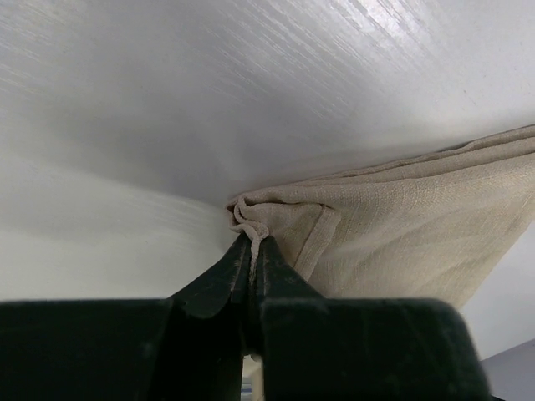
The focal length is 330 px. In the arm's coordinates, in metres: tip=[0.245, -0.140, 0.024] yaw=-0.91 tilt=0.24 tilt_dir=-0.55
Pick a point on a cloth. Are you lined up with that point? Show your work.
Cloth: at (422, 225)
Spot straight below the gripper: (250, 215)
Gap right in the picture ≈ 0.097 m
Gap up in the picture ≈ -0.022 m
Picture right, in the arm's axes = (cos(yaw), sin(yaw)) = (cos(-0.91), sin(-0.91)) = (0.614, -0.790)
Picture up, in the arm's axes = (-sin(yaw), cos(yaw)) = (0.790, 0.614)
Move = gap right * picture right + gap up * picture up = 0.097 * (0.614, -0.790) + (-0.022) * (0.790, 0.614) = (0.042, -0.090) m
New position = tip + move = (0.245, -0.140) + (0.042, -0.090) = (0.287, -0.230) m
Distance to move = sqrt(0.042^2 + (-0.090)^2) = 0.099 m
Lined up (within 0.02 m)? 0.099 >= 0.02, so no
